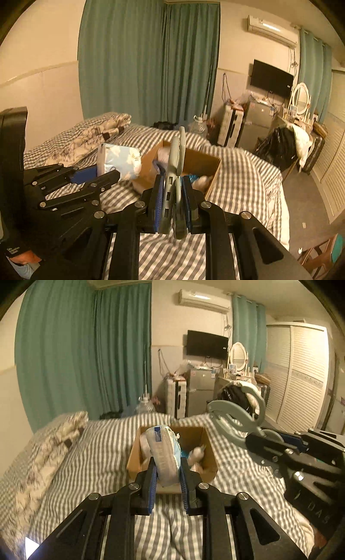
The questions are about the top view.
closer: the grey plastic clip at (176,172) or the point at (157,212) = point at (157,212)
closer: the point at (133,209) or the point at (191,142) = point at (133,209)
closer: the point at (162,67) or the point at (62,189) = point at (62,189)
